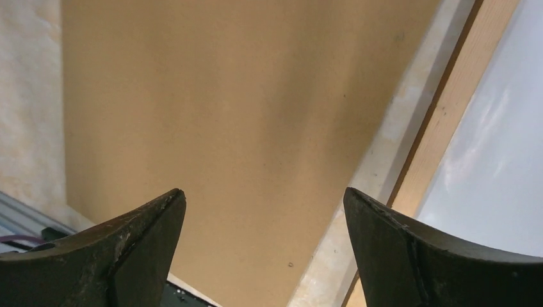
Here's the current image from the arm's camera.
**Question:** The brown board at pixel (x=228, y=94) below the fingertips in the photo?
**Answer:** No.

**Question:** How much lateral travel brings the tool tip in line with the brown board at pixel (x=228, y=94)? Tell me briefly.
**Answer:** Just about 1.2 inches to the left.

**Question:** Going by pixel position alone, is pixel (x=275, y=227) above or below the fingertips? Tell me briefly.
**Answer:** Pixel (x=275, y=227) appears below the fingertips in the picture.

